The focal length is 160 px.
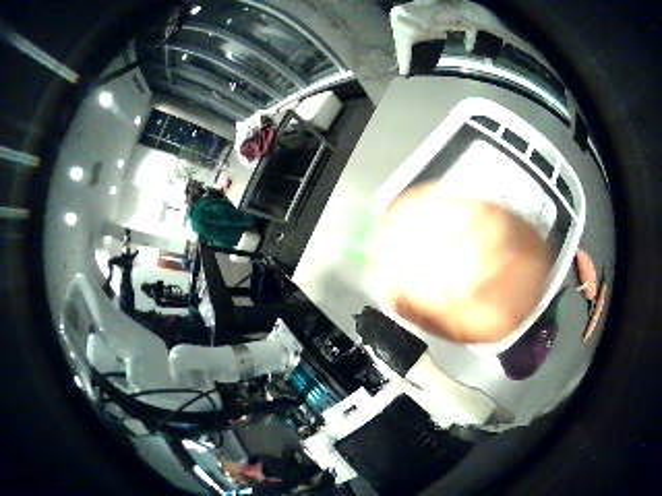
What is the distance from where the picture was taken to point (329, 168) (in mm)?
1566

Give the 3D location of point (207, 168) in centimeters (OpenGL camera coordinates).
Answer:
(-428.3, 274.2, -433.6)

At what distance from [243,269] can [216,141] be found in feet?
17.185

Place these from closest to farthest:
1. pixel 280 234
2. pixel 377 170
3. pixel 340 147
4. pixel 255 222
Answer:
pixel 377 170
pixel 340 147
pixel 280 234
pixel 255 222

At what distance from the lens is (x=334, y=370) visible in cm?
34.3

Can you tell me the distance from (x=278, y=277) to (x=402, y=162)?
120.4 cm

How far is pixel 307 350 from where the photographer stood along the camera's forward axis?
37.9 centimetres

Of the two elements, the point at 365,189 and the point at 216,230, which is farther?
the point at 216,230

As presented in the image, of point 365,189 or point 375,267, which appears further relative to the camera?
point 365,189

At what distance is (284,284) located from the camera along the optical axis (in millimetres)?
1232

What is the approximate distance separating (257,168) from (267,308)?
104.0 centimetres

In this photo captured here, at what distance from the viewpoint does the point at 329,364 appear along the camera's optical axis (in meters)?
0.361

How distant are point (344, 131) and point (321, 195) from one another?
33.70 inches

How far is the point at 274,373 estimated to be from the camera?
37.5 cm

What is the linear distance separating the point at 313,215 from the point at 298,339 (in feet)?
4.246

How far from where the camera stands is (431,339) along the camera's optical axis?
256 millimetres

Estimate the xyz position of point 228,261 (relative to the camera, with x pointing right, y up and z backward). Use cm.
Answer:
(-176.6, -29.3, -248.9)

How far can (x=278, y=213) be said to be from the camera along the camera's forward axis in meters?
1.901

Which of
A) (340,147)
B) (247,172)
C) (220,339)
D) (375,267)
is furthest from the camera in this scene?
(340,147)

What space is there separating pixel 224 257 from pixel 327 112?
279.2 centimetres

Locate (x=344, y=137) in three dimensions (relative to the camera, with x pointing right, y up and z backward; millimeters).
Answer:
(186, 1213, -1538)

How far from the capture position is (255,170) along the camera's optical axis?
1092mm

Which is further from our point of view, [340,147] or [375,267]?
[340,147]
